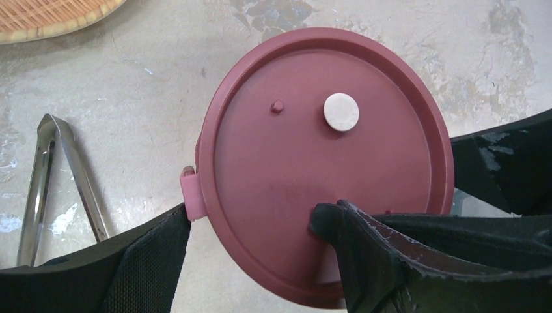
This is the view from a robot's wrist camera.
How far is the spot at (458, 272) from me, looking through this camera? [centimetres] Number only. 6.1
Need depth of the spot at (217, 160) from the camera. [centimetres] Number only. 13.7
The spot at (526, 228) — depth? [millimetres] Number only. 99
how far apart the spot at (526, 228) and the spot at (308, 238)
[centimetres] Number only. 9.0
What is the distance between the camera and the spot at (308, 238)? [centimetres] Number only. 14.8
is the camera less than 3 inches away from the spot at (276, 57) no
